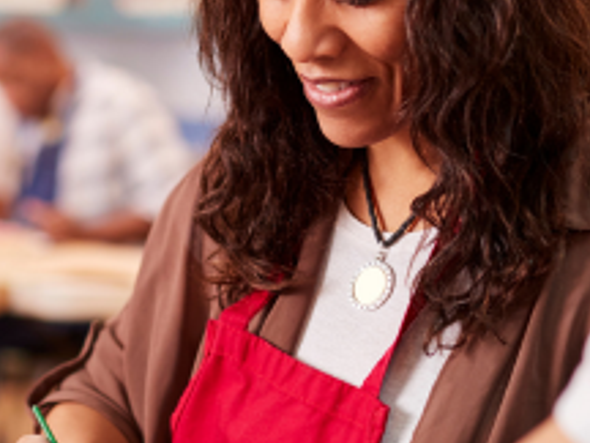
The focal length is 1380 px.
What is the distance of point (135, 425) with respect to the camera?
1.64 m

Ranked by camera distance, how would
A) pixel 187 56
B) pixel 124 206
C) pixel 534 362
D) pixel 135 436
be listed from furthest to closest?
pixel 187 56
pixel 124 206
pixel 135 436
pixel 534 362

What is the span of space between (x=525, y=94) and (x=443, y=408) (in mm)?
334

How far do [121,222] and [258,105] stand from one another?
3.09m

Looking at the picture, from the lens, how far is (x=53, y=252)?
438 cm

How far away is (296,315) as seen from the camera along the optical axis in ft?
4.95

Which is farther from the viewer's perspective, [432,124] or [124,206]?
[124,206]

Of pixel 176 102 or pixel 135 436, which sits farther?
pixel 176 102

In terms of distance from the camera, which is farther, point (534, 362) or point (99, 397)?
point (99, 397)

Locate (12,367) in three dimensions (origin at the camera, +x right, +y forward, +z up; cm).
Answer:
(-96, 466, -50)

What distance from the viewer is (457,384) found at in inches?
54.3

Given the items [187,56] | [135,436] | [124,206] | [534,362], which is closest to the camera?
[534,362]

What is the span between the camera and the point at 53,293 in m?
3.86

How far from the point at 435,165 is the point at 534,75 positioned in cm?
16

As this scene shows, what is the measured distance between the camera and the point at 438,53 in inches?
54.4

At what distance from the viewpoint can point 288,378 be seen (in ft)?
4.78

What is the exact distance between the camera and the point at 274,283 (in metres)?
1.53

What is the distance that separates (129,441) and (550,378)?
0.52m

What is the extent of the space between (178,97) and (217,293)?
540cm

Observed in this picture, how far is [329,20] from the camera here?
4.61 feet

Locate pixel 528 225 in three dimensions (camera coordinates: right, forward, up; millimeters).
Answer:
(233, 1384, -4)

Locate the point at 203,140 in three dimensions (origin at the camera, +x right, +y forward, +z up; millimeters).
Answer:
(-439, 6578, 386)

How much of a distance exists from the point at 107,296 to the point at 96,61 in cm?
320
